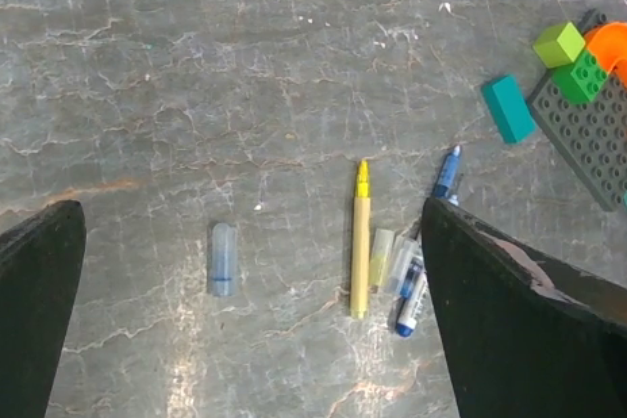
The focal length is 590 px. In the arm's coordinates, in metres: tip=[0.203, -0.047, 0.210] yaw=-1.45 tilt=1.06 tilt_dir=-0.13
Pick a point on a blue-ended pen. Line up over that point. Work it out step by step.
Blue-ended pen: pixel (411, 311)
Going straight down, the gripper lands at: (112, 209)
Offset right in the image ~ 0.202 m
Offset up in the image ~ -0.072 m
Image right, in the arm's axes = (cos(yaw), sin(yaw)) = (cos(-1.45), sin(-1.45)) = (0.121, -0.993)
Image up, in the arm's axes = (-sin(yaw), cos(yaw)) = (0.993, 0.121)
Move = offset right * image right + offset up * image up = 0.202 * (0.121, -0.993) + (-0.072) * (0.993, 0.121) = (-0.047, -0.209) m
Goal = tip + move = (0.203, -0.047) + (-0.047, -0.209) = (0.156, -0.256) m
Distance to move = sqrt((-0.047)**2 + (-0.209)**2) = 0.214 m
Lined up before the move (within 0.02 m)? 0.214 >= 0.02, so no
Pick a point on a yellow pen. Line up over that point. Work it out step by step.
Yellow pen: pixel (361, 240)
Going straight down, the gripper lands at: (112, 209)
Offset right in the image ~ 0.162 m
Offset up in the image ~ -0.022 m
Image right, in the arm's axes = (cos(yaw), sin(yaw)) = (cos(-1.45), sin(-1.45)) = (0.121, -0.993)
Image up, in the arm's axes = (-sin(yaw), cos(yaw)) = (0.993, 0.121)
Move = offset right * image right + offset up * image up = 0.162 * (0.121, -0.993) + (-0.022) * (0.993, 0.121) = (-0.002, -0.164) m
Goal = tip + move = (0.203, -0.047) + (-0.002, -0.164) = (0.201, -0.211) m
Distance to move = sqrt((-0.002)**2 + (-0.164)**2) = 0.164 m
Lined up before the move (within 0.02 m)? 0.164 >= 0.02, so no
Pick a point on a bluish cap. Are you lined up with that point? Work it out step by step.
Bluish cap: pixel (220, 260)
Going straight down, the gripper lands at: (112, 209)
Offset right in the image ~ 0.064 m
Offset up in the image ~ -0.031 m
Image right, in the arm's axes = (cos(yaw), sin(yaw)) = (cos(-1.45), sin(-1.45)) = (0.121, -0.993)
Image up, in the arm's axes = (-sin(yaw), cos(yaw)) = (0.993, 0.121)
Move = offset right * image right + offset up * image up = 0.064 * (0.121, -0.993) + (-0.031) * (0.993, 0.121) = (-0.023, -0.067) m
Goal = tip + move = (0.203, -0.047) + (-0.023, -0.067) = (0.180, -0.114) m
Distance to move = sqrt((-0.023)**2 + (-0.067)**2) = 0.071 m
Lined up (within 0.02 m)? 0.071 >= 0.02, so no
